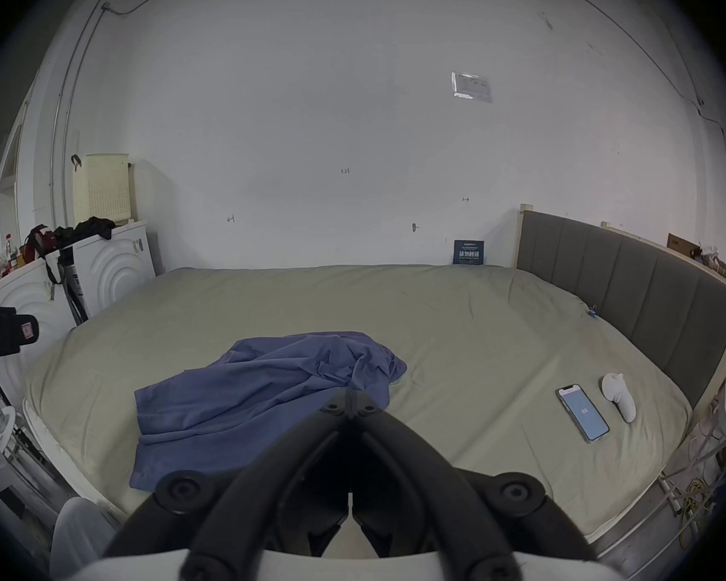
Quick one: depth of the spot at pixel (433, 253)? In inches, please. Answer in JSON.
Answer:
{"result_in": 47.4}
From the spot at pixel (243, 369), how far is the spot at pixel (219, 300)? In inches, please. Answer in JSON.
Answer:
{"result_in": 20.2}
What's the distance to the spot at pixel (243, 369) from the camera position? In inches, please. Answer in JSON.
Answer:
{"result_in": 14.7}
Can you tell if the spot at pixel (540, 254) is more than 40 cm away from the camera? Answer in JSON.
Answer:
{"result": true}
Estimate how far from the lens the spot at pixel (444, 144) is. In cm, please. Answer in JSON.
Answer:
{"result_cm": 99.5}
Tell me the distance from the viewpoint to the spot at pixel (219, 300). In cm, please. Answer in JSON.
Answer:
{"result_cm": 76.9}
